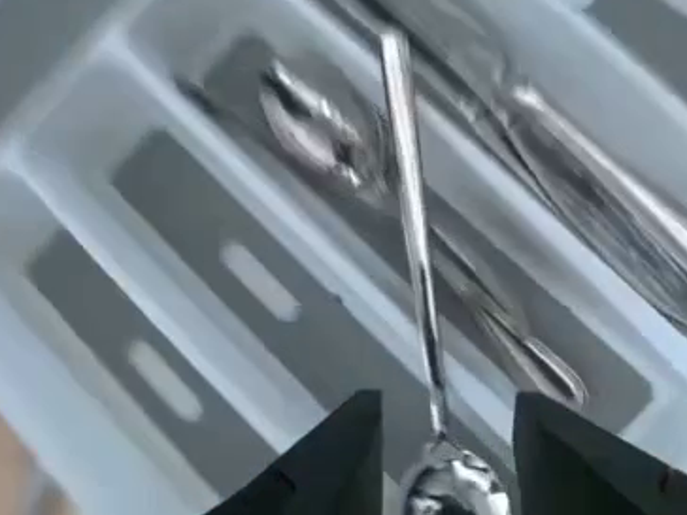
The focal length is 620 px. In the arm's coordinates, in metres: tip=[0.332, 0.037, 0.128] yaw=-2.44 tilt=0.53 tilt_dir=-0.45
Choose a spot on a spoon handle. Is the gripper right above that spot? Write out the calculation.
Spoon handle: at (435, 376)
Going straight down, the gripper lands at: (504, 400)
Gap right in the image: about -0.027 m
Gap up in the image: about 0.010 m
Image right, in the arm's axes = (cos(yaw), sin(yaw)) = (cos(-2.44), sin(-2.44)) = (-0.764, -0.645)
Image up, in the arm's axes = (-sin(yaw), cos(yaw)) = (0.645, -0.764)
Move = gap right * image right + gap up * image up = -0.027 * (-0.764, -0.645) + 0.010 * (0.645, -0.764) = (0.027, 0.010) m
New position = tip + move = (0.332, 0.037) + (0.027, 0.010) = (0.359, 0.047) m
Distance to move = sqrt(0.027^2 + 0.010^2) = 0.029 m
Lined up (within 0.02 m)? 0.029 >= 0.02, so no
